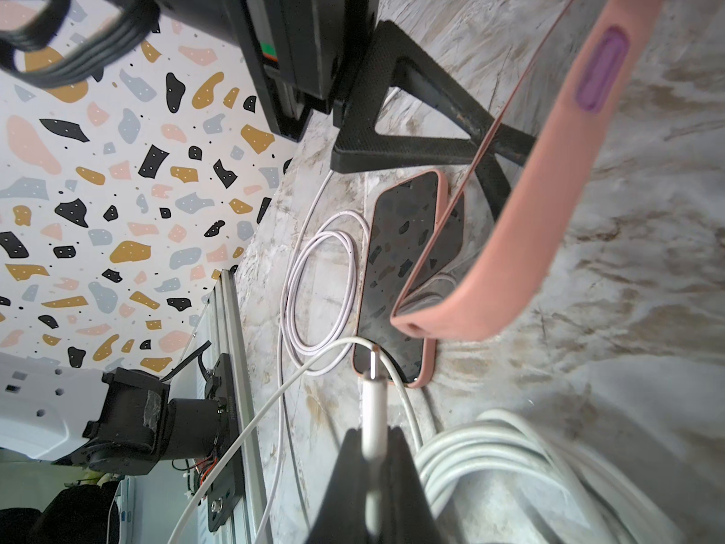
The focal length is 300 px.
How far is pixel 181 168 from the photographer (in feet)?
1.737

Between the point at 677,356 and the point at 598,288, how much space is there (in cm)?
3.6

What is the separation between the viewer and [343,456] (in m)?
0.081

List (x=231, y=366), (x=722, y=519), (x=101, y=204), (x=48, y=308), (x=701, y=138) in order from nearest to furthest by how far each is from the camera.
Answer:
(x=722, y=519), (x=701, y=138), (x=231, y=366), (x=101, y=204), (x=48, y=308)

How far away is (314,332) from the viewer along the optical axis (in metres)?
0.313

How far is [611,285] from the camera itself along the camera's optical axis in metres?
0.134

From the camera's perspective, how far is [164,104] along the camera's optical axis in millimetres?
482

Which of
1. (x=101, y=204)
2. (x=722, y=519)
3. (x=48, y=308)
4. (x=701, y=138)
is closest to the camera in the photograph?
(x=722, y=519)

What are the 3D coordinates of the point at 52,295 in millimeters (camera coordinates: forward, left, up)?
(544, 529, -38)

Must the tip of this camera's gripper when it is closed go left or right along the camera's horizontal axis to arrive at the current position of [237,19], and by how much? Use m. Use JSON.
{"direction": "left", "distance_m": 0.039}

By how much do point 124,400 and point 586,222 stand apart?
42.4cm

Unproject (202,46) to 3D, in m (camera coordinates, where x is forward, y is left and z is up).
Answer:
(0.466, 0.239, 0.315)

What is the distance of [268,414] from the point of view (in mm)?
337

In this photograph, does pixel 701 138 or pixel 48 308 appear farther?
pixel 48 308

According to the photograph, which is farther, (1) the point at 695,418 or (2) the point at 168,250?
(2) the point at 168,250

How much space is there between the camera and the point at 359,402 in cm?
23.6

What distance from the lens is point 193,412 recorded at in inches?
14.76

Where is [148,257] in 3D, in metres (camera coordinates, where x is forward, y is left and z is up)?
(0.576, 0.390, 0.024)

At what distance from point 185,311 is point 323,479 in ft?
1.760

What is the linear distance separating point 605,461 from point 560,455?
1.5 cm

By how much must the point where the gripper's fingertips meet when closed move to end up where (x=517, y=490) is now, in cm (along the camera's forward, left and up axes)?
(4.5, -6.8, -4.6)

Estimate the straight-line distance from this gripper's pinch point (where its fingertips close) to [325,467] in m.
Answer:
0.180

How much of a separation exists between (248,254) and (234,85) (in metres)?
0.256

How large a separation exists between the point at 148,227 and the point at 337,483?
0.617 meters

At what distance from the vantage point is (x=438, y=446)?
15.1cm

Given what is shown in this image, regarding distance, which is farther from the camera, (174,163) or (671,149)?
(174,163)

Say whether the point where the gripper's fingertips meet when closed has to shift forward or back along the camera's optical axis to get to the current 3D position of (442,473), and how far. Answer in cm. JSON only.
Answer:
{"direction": "forward", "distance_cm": 5.3}
